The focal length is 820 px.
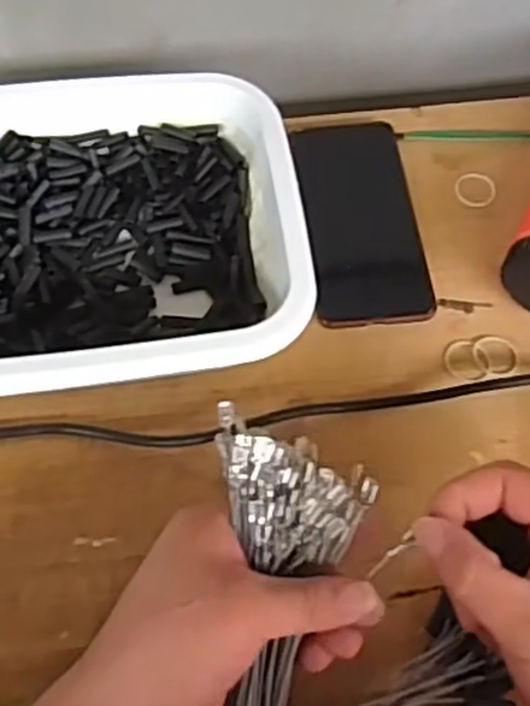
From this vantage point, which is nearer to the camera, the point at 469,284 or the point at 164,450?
the point at 164,450

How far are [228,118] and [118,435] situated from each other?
223mm

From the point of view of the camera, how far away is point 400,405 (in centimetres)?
51.3

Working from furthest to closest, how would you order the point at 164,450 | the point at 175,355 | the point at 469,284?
1. the point at 469,284
2. the point at 164,450
3. the point at 175,355

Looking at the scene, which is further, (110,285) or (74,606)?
(110,285)

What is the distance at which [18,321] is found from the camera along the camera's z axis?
48.8 centimetres

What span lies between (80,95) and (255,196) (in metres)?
0.151

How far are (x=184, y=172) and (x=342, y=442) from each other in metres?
0.203

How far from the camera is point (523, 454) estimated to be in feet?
1.641

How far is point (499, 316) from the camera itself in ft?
1.778

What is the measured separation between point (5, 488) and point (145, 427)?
0.289 ft

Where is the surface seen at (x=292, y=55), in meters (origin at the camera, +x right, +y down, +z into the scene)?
(0.022, -0.232, 0.615)

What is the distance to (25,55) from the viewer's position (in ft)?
1.987

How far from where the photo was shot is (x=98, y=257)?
53.0 cm

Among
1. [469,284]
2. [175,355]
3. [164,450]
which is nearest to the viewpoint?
[175,355]

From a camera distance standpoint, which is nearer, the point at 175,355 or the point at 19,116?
the point at 175,355

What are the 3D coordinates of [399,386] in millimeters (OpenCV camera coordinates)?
(84, 20, 521)

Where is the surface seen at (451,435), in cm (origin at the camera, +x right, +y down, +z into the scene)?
(11.2, 4.8, 50.7)

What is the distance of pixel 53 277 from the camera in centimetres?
51.3

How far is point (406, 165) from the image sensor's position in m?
0.583

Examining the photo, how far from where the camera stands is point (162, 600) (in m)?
0.385

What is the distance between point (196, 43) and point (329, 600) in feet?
1.364

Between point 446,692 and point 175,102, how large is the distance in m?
0.388
